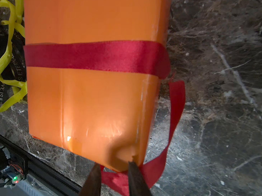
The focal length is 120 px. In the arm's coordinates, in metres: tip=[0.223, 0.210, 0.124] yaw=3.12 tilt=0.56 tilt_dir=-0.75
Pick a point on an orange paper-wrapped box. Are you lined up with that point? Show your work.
Orange paper-wrapped box: pixel (92, 106)
Spot straight below the gripper: (117, 166)
Offset right in the image ≈ -0.022 m
Offset up in the image ≈ 0.046 m
Image right, in the arm's axes = (cos(yaw), sin(yaw)) = (cos(3.12), sin(3.12)) = (-1.000, 0.022)
Image up, in the arm's axes = (-sin(yaw), cos(yaw)) = (-0.022, -1.000)
Move = offset right * image right + offset up * image up = -0.022 * (-1.000, 0.022) + 0.046 * (-0.022, -1.000) = (0.021, -0.046) m
Target = tip + move = (0.223, 0.210) + (0.021, -0.046) = (0.244, 0.164) m
Length of the move = sqrt(0.021^2 + (-0.046)^2) = 0.051 m
Lined up (within 0.02 m)? 0.051 >= 0.02, so no
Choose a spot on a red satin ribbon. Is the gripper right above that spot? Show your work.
Red satin ribbon: pixel (92, 55)
Spot straight below the gripper: (117, 166)
Offset right in the image ≈ -0.021 m
Offset up in the image ≈ 0.084 m
Image right, in the arm's axes = (cos(yaw), sin(yaw)) = (cos(3.12), sin(3.12)) = (-1.000, 0.022)
Image up, in the arm's axes = (-sin(yaw), cos(yaw)) = (-0.022, -1.000)
Move = offset right * image right + offset up * image up = -0.021 * (-1.000, 0.022) + 0.084 * (-0.022, -1.000) = (0.019, -0.084) m
Target = tip + move = (0.223, 0.210) + (0.019, -0.084) = (0.242, 0.126) m
Length of the move = sqrt(0.019^2 + (-0.084)^2) = 0.086 m
Lined up (within 0.02 m)? 0.086 >= 0.02, so no
